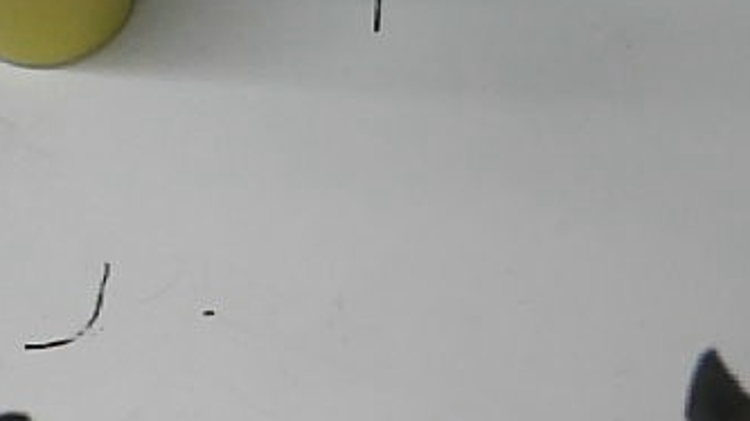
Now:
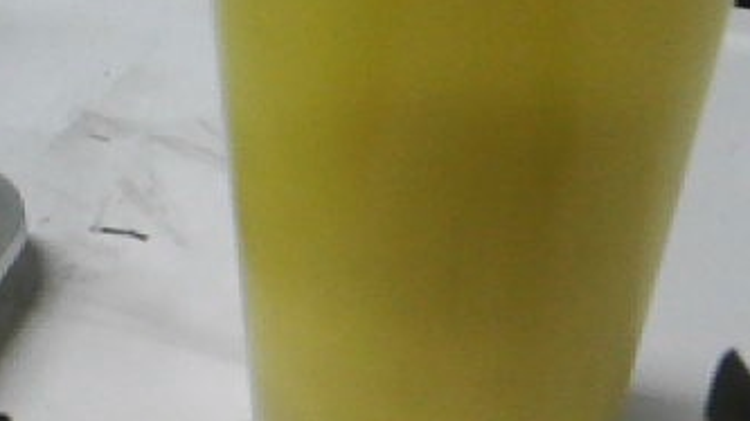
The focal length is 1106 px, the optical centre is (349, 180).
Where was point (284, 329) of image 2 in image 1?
out of view
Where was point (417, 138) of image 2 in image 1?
out of view
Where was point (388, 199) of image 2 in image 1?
out of view
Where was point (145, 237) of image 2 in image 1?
out of view
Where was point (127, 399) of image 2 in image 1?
out of view
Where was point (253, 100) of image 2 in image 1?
out of view
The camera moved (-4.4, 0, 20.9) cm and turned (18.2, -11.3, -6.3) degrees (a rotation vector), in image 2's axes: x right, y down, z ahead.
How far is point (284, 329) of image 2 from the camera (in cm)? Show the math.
In image 1: out of view, so can't triangulate
Depth by eye ≈ 15.5 cm
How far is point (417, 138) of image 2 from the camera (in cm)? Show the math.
In image 1: out of view, so can't triangulate
Depth by eye ≈ 12.0 cm
